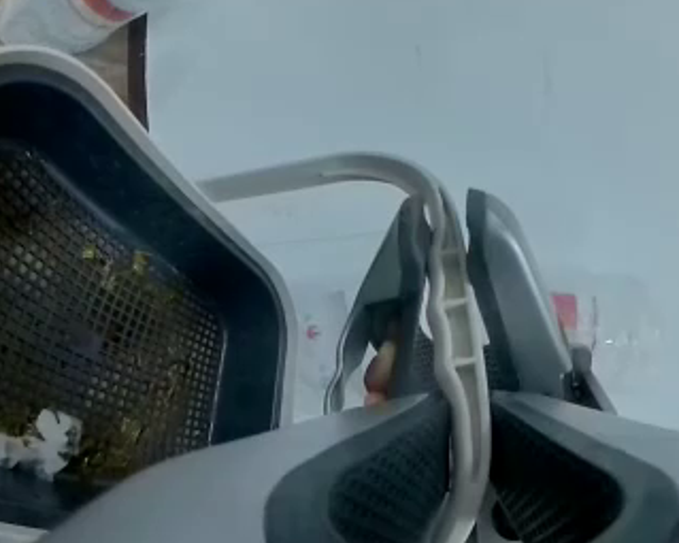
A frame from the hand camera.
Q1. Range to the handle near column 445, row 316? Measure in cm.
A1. 10.6 cm.

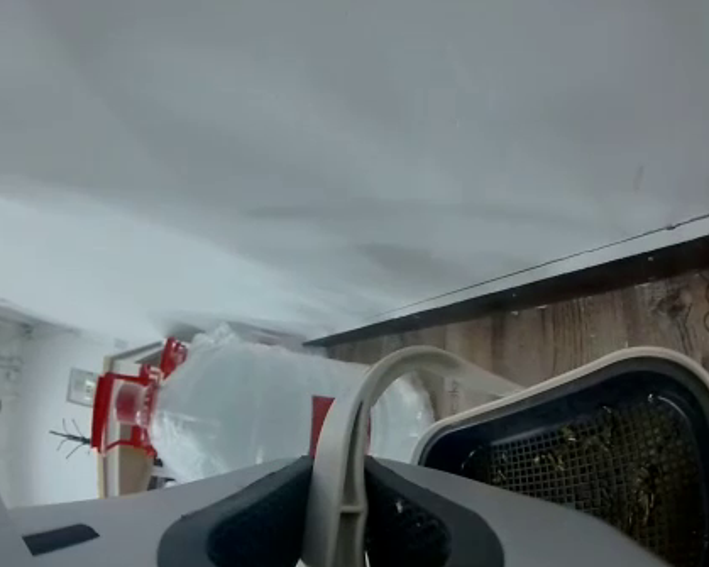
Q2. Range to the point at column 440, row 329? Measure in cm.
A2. 46.5 cm.

